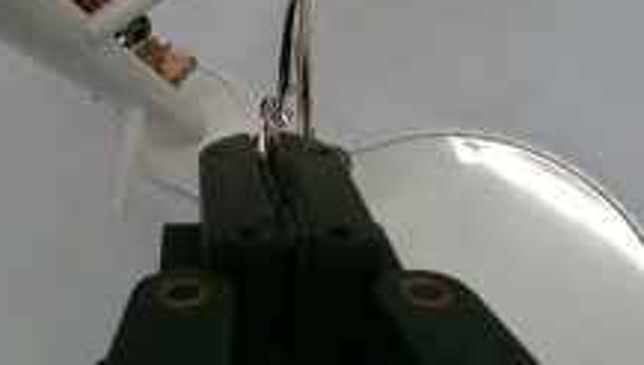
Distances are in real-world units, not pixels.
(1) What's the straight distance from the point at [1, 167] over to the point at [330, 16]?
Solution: 18.6 cm
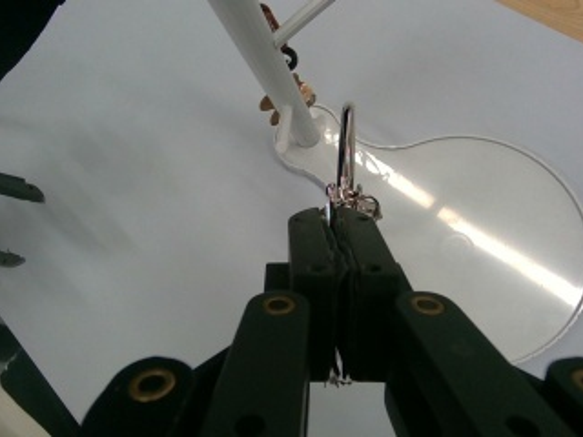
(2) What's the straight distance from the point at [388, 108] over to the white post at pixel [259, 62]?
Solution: 15.0 cm
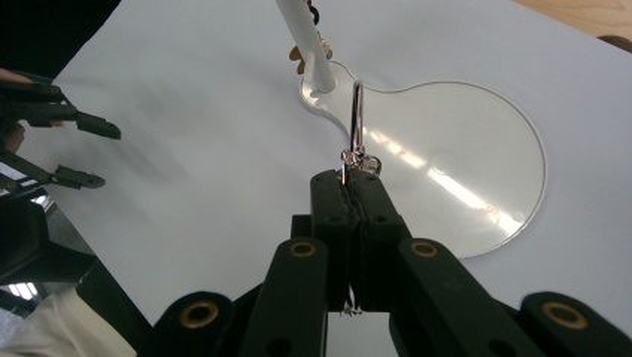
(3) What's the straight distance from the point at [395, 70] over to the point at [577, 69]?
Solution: 16.5 cm
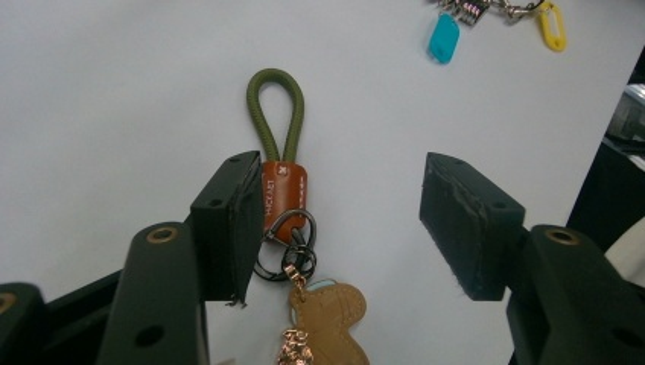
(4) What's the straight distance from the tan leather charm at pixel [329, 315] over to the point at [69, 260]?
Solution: 11.5 cm
